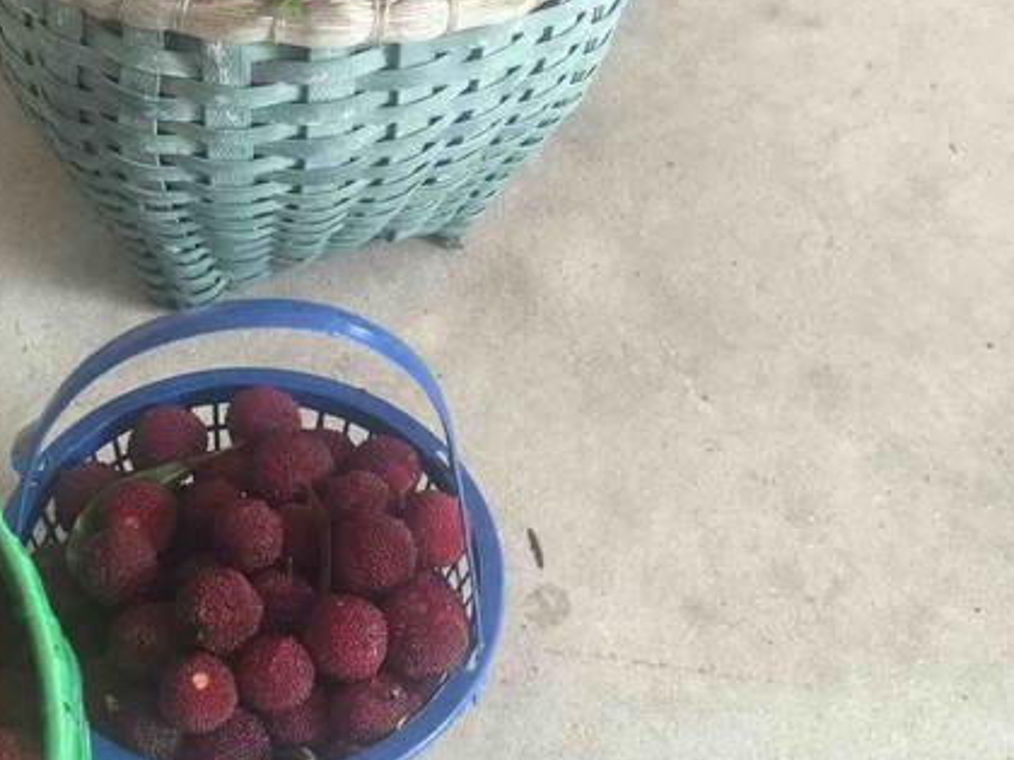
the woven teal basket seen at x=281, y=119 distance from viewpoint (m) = 0.778
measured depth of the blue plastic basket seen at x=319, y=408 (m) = 0.810
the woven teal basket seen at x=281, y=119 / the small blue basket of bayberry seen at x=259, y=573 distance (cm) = 15.8
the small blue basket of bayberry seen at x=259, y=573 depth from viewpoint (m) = 0.742
